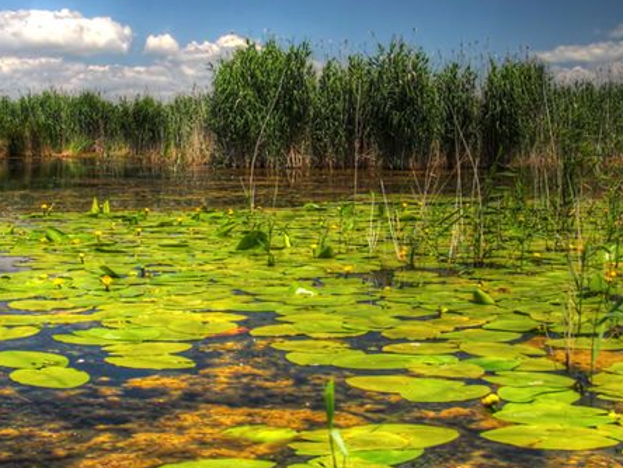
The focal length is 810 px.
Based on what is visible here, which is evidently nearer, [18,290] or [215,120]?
[18,290]

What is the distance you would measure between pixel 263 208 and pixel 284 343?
465 centimetres

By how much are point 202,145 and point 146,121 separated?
3.49 m

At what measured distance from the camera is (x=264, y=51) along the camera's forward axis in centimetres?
1593

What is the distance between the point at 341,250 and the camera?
5.10 m

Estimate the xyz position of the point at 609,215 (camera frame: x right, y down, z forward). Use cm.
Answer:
(183, -13, 521)

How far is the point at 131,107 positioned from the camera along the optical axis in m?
20.0

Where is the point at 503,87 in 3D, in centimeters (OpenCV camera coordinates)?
(331, -256, 1426)

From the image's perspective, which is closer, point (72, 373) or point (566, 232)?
point (72, 373)

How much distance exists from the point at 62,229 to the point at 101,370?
12.1 ft

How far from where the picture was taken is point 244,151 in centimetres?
1608

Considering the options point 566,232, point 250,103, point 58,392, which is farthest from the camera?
point 250,103

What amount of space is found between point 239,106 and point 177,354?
1309 centimetres

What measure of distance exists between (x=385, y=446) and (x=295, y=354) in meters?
0.84

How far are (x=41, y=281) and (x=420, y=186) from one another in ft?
24.4

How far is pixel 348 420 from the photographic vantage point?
2.07 m

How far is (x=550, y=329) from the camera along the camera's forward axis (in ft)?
10.4

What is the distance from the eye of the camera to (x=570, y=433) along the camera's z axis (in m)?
2.00

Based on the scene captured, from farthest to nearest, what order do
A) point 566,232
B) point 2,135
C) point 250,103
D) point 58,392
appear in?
point 2,135 > point 250,103 > point 566,232 > point 58,392

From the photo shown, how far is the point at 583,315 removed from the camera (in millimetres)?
3172

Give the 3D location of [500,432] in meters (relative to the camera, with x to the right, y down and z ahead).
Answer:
(0.44, 0.46, 2.01)

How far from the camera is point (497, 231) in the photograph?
17.0 feet

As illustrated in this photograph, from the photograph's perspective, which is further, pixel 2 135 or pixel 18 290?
pixel 2 135
